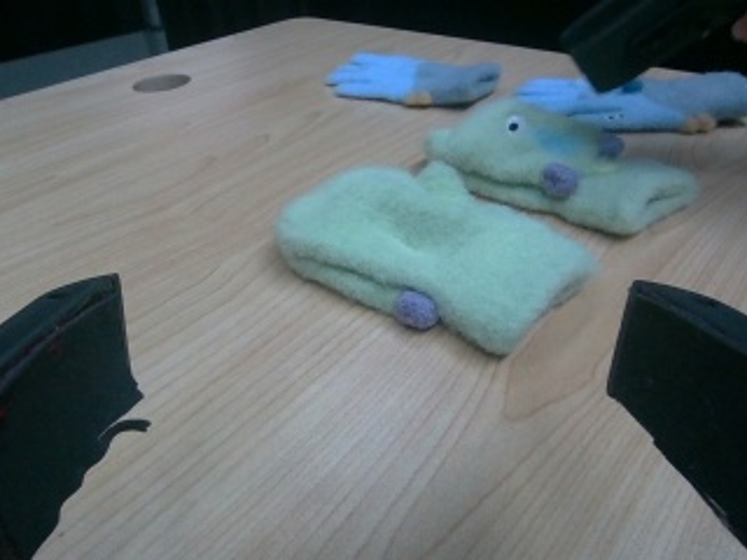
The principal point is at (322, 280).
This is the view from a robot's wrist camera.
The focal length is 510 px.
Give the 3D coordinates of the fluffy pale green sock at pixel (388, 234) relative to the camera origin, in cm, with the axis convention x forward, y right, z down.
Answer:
(19.8, 2.6, -1.8)
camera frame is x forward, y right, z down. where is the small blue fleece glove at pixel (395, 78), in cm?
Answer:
(37.9, 5.5, -15.2)
